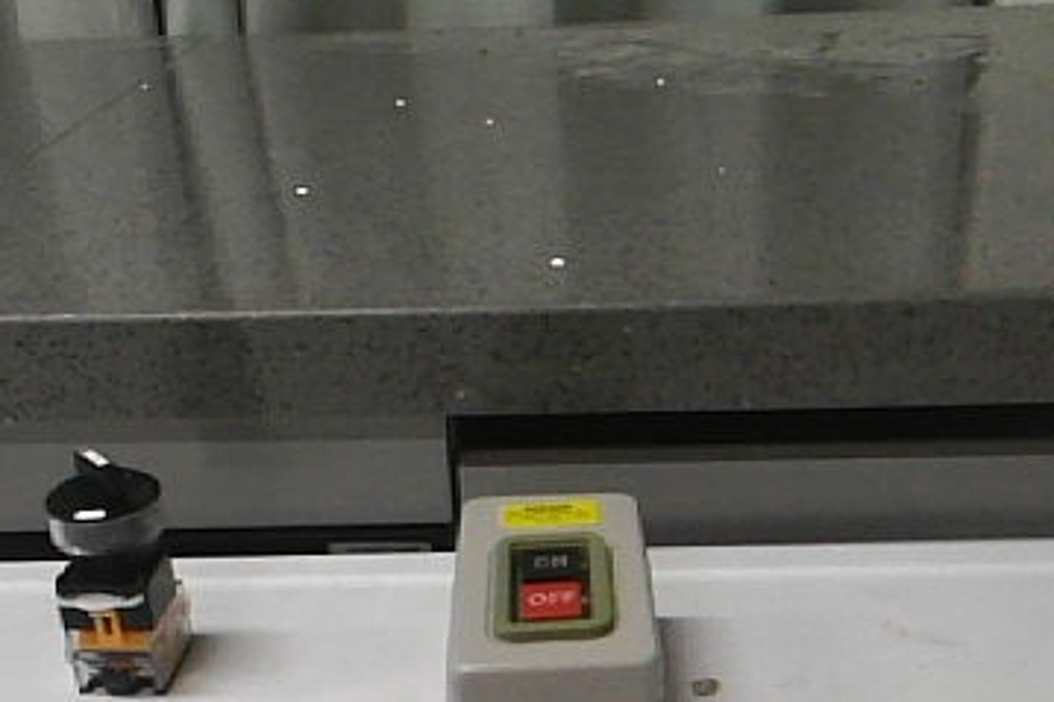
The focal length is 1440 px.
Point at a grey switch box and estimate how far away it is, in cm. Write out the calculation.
Location: (553, 641)
Edges: (448, 656), (662, 649)
Size in the image = √((662 − 448)² + (656 − 649)²) = 214 px
True size ≈ 5.7 cm
Depth = focal length × true size ÷ size in the image = 1440 × 5.7 ÷ 214 = 38.4 cm
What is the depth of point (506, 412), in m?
0.504
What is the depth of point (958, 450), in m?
0.519
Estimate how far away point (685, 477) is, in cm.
52.9
